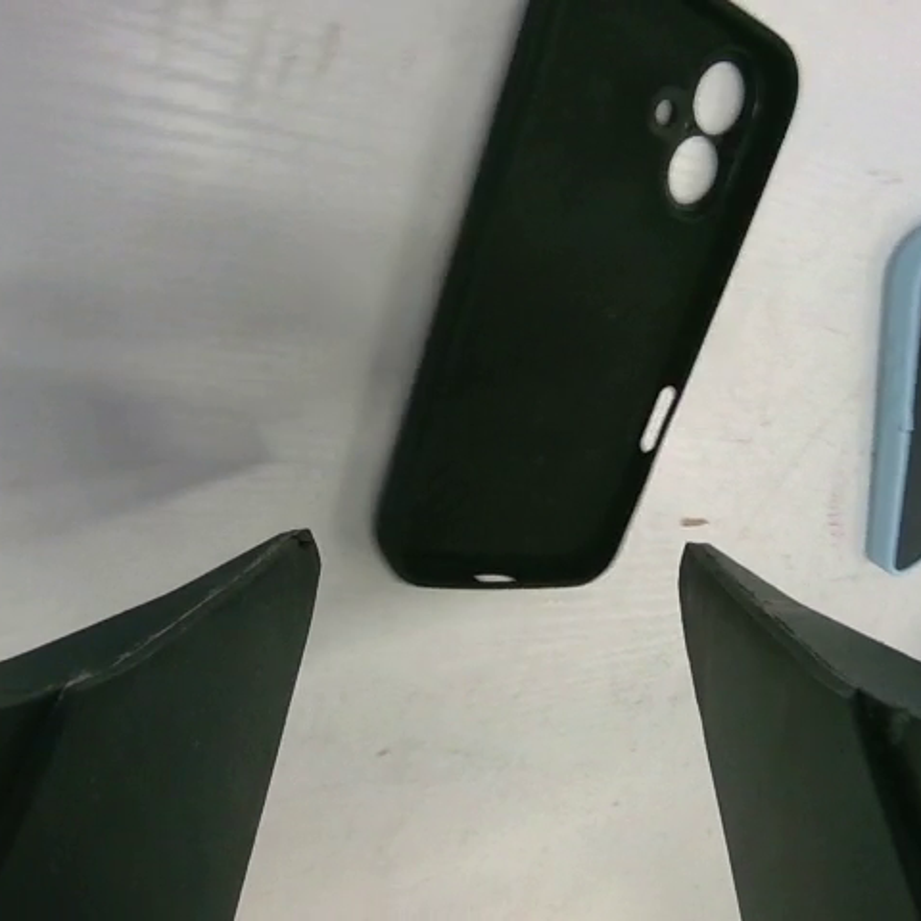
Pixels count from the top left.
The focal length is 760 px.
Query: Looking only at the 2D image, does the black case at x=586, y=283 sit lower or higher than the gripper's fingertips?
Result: Higher.
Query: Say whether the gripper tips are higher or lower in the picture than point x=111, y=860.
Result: Higher.
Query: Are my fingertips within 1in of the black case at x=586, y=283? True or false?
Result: False.
